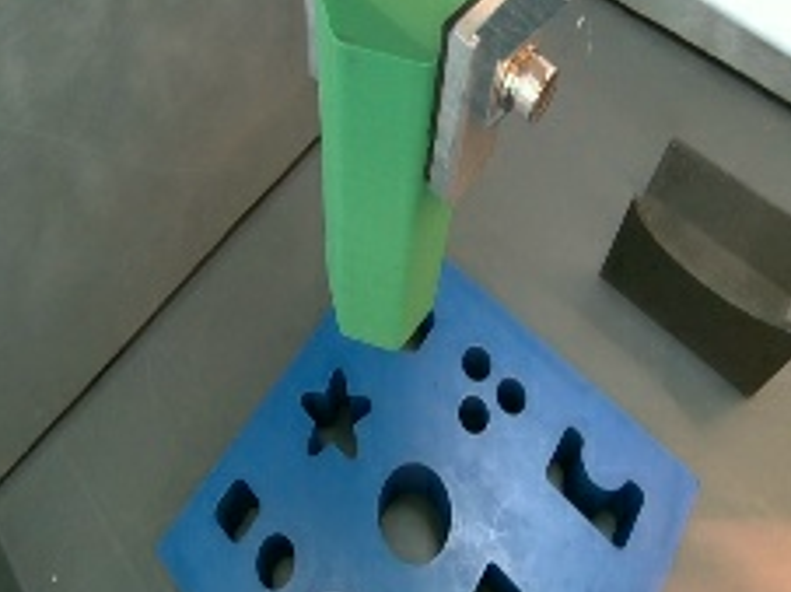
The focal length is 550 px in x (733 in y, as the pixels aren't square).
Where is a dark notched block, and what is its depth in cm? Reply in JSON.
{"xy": [715, 260], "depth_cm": 42.9}
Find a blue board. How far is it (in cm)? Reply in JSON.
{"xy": [449, 485], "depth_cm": 32.5}
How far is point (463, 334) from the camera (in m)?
0.368
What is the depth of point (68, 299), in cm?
39.9
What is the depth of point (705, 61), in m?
0.539
